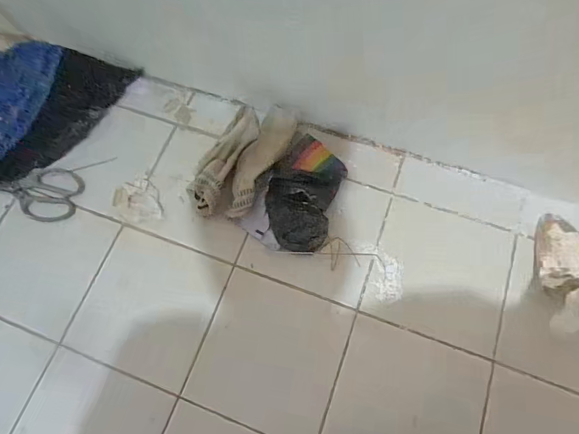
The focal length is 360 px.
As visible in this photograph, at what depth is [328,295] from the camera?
0.550m

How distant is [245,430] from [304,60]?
60.2 centimetres

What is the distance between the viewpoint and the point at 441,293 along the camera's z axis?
1.807ft

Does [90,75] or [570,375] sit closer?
[570,375]

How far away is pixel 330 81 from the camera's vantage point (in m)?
0.651

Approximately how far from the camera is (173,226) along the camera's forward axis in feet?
1.915

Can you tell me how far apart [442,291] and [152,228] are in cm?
46.6

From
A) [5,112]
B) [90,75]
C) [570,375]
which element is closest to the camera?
[570,375]

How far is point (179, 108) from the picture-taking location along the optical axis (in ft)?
2.115

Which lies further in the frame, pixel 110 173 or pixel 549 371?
pixel 110 173

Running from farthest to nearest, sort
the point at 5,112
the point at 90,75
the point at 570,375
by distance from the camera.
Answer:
the point at 90,75 > the point at 5,112 > the point at 570,375

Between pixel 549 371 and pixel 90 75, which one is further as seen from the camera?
pixel 90 75

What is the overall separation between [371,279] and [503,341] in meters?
0.205

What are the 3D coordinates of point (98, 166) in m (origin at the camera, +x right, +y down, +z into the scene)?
(-0.335, -0.088, 0.627)

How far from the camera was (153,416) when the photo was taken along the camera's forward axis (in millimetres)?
493

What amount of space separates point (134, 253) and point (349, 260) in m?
0.340

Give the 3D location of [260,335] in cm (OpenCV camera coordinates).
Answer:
(-4.4, 18.2, 54.6)

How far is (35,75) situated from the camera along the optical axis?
1.934 ft

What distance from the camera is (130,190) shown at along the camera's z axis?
58.6 centimetres

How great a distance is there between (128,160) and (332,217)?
37.9cm

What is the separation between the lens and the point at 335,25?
63.3cm

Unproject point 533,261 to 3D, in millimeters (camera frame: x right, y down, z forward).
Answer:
(369, 67, 544)

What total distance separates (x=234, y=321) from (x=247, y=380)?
0.087 m
